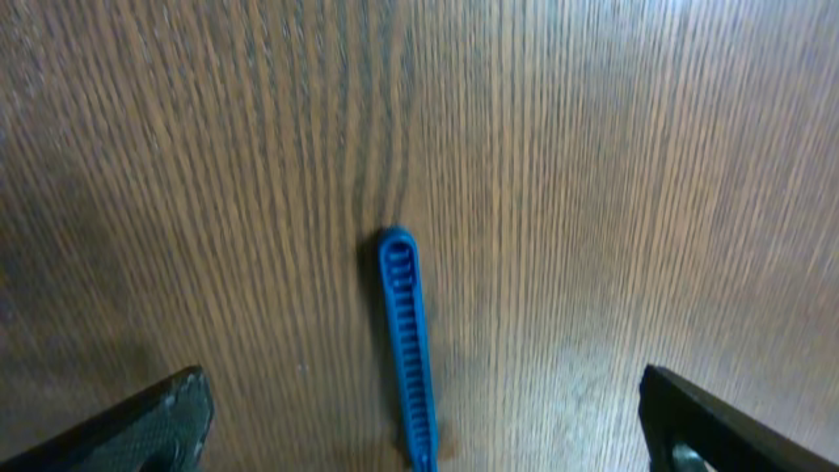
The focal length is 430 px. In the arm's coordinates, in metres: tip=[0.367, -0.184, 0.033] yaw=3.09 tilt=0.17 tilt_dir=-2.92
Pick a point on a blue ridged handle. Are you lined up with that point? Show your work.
Blue ridged handle: pixel (397, 244)
Going straight down, the gripper lands at: (397, 311)
Gap right in the picture ~ 0.001 m
Gap up in the picture ~ 0.020 m
Picture right, in the arm's axes = (cos(yaw), sin(yaw)) = (cos(3.09), sin(3.09)) = (-0.999, 0.052)
Picture up, in the arm's axes = (-sin(yaw), cos(yaw)) = (-0.052, -0.999)
Move = gap right * picture right + gap up * picture up = 0.001 * (-0.999, 0.052) + 0.020 * (-0.052, -0.999) = (-0.002, -0.020) m
New position = tip + move = (0.367, -0.184) + (-0.002, -0.020) = (0.365, -0.204) m
Length of the move = sqrt((-0.002)**2 + (-0.020)**2) = 0.02010 m
Lined up (within 0.02 m)? 0.02010 >= 0.02, so no
